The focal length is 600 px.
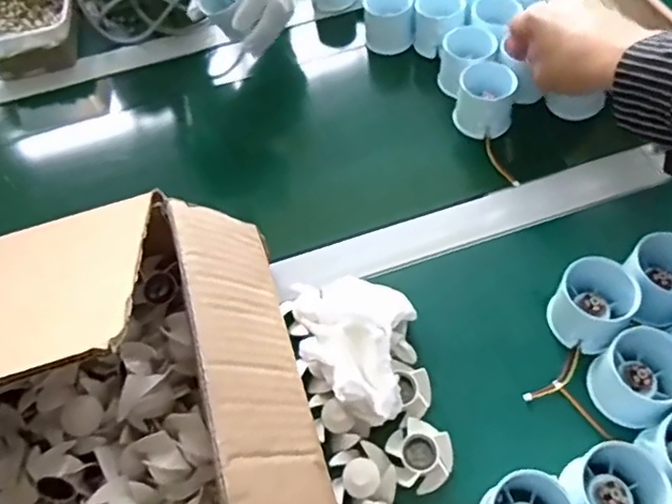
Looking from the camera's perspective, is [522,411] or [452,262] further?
[452,262]

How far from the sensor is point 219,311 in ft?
1.23

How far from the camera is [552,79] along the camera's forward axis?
47.9 centimetres

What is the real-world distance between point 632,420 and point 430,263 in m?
0.20

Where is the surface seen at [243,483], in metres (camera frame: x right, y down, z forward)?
(-0.047, 0.117, 0.321)

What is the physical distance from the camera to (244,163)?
91.0cm

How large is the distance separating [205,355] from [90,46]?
547 mm

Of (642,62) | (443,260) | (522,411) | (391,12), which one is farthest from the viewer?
(391,12)

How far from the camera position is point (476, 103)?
0.56 metres

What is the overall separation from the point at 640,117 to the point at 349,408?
0.932ft

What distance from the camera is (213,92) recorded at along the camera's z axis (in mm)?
831

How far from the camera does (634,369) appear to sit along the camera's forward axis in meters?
0.42

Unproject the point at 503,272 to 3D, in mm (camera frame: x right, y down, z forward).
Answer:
(147, 17, 529)

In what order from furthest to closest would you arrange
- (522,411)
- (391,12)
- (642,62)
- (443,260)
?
(391,12) > (443,260) > (522,411) > (642,62)

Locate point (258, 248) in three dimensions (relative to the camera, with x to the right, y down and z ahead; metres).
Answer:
(-0.058, -0.003, 0.447)

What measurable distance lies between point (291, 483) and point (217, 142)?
62.8 cm

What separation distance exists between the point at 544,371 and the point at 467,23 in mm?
362

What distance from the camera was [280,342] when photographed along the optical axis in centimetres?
40.9

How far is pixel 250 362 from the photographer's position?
1.224ft

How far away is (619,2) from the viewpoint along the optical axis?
0.53m

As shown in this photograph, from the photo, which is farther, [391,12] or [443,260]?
[391,12]

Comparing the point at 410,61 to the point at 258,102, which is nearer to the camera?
the point at 410,61

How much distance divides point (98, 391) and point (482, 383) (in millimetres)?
270
